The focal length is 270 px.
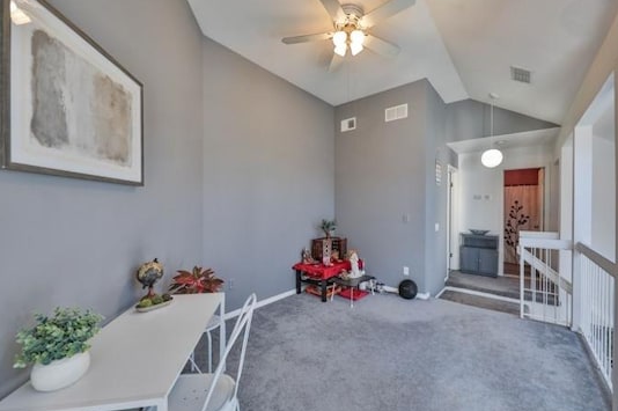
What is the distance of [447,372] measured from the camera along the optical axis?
6.87 ft

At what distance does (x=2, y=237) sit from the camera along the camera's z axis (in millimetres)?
991

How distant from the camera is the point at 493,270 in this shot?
4898mm

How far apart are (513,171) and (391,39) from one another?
13.3 ft

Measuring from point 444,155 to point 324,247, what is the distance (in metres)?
2.67

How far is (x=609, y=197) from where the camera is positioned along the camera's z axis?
3.60 m

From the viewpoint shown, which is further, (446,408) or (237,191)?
(237,191)

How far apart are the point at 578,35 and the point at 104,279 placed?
11.6 ft

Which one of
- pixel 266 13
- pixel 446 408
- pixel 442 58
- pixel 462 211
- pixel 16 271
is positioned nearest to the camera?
pixel 16 271

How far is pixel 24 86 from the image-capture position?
104cm

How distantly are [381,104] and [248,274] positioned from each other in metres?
3.16

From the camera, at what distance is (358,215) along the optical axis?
4.45 meters

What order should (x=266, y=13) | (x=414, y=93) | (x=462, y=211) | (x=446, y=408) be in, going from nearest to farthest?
1. (x=446, y=408)
2. (x=266, y=13)
3. (x=414, y=93)
4. (x=462, y=211)

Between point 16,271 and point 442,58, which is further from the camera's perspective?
point 442,58

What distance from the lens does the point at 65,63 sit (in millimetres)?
1231

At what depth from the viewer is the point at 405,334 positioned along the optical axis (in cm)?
274

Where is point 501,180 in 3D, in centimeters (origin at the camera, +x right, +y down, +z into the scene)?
(385, -50, 520)

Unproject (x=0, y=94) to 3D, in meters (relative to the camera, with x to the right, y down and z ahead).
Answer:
(-1.00, -0.36, 0.96)

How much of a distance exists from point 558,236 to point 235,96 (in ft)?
14.8

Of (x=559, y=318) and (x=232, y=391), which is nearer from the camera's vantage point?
(x=232, y=391)

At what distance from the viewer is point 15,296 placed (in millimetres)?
1026

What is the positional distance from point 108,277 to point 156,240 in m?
0.56

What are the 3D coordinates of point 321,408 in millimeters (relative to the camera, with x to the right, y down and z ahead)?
(89, 1331, 1772)
